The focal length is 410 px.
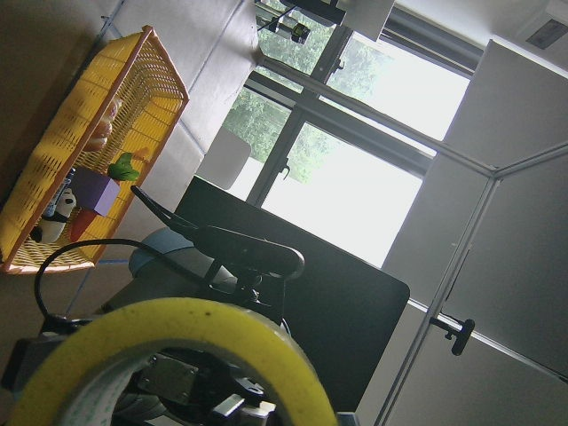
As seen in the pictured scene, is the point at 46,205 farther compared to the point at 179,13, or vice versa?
the point at 179,13

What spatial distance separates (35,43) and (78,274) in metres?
0.567

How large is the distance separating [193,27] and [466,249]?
1075mm

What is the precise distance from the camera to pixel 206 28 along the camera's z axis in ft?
3.094

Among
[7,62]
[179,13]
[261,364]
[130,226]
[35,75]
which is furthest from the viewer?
[130,226]

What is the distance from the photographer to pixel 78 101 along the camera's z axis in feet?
1.933

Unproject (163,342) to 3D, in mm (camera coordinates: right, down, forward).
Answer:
(-36, 38, 123)

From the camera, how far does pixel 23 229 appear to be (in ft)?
1.790

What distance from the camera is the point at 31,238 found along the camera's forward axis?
63.5 centimetres

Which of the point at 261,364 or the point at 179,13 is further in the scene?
the point at 179,13

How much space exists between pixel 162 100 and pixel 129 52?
0.839 feet

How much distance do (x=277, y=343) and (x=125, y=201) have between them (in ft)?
2.592

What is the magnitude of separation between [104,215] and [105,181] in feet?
0.233

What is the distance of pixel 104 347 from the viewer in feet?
0.400

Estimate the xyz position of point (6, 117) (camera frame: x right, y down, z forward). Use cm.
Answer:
(-34.6, -12.2, 51.1)

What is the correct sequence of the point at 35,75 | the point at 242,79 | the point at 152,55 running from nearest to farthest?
the point at 35,75 < the point at 152,55 < the point at 242,79

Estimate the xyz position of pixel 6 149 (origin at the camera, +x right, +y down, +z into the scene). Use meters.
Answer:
(-0.364, -0.086, 0.539)

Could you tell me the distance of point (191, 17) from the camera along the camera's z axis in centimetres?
84.7

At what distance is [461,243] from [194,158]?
0.928 metres

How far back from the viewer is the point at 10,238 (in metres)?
0.549

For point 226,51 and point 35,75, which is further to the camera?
point 226,51

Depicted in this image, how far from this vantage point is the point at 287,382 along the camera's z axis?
118 mm

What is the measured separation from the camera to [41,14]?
19.11 inches
